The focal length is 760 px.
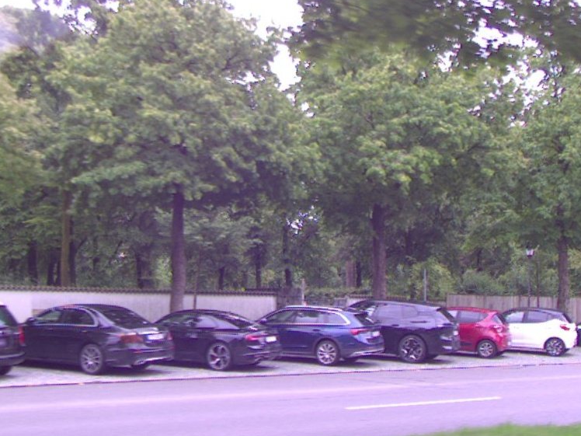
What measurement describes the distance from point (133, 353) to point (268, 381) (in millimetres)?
3312

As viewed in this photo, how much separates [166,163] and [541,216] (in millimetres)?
19235

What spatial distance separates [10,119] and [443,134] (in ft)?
39.0

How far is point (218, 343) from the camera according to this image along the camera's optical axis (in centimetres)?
1793

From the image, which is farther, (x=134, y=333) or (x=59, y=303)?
(x=59, y=303)

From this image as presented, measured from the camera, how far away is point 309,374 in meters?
16.5

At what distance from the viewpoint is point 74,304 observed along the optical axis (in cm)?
3141

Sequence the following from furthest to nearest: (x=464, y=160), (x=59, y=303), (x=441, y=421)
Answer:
(x=59, y=303)
(x=464, y=160)
(x=441, y=421)

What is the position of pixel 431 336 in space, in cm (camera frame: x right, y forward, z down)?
(390, 2121, 317)

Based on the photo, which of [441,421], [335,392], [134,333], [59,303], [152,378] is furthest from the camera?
[59,303]

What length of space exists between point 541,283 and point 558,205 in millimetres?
17080

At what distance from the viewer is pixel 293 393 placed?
1252 centimetres

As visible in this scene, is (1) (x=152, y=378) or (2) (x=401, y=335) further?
(2) (x=401, y=335)

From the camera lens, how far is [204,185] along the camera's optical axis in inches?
760

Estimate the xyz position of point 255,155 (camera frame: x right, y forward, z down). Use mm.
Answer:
(-938, 20264, -1540)

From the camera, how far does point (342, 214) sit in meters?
25.5

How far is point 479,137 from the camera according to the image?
24.8 metres

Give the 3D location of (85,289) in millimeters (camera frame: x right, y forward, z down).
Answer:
(-8615, 31690, 2883)

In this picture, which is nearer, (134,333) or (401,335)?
(134,333)

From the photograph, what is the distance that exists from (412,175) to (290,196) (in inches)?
159

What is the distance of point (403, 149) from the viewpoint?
2280 centimetres

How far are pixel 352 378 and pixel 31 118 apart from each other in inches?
371

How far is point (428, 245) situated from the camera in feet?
146
